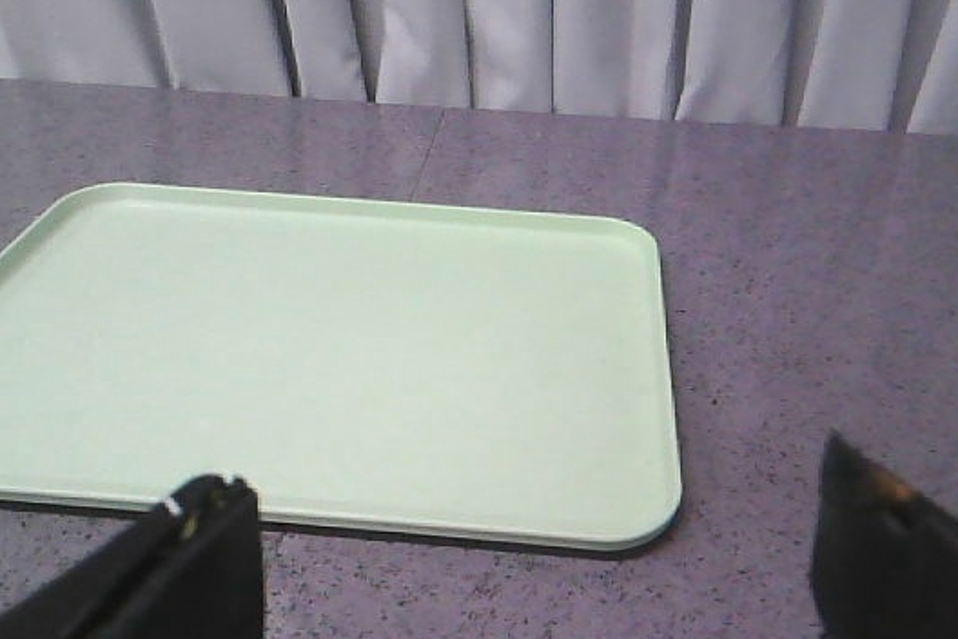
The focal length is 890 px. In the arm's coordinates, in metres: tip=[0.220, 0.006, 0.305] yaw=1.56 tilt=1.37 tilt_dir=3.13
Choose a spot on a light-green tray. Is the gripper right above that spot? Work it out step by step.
Light-green tray: at (312, 354)
Spot straight below the gripper: below the image
Error right in the image: about -0.107 m
Error up in the image: about 0.288 m
Image right, in the arm's axes = (cos(yaw), sin(yaw)) = (cos(1.56), sin(1.56)) = (0.011, 1.000)
Image up, in the arm's axes = (-sin(yaw), cos(yaw)) = (-1.000, 0.011)
Move = error right * image right + error up * image up = -0.107 * (0.011, 1.000) + 0.288 * (-1.000, 0.011) = (-0.289, -0.104) m
New position = tip + move = (0.220, 0.006) + (-0.289, -0.104) = (-0.069, -0.098) m
Length of the move = sqrt((-0.289)^2 + (-0.104)^2) = 0.307 m
Lined up (within 0.02 m)? 0.307 >= 0.02, so no
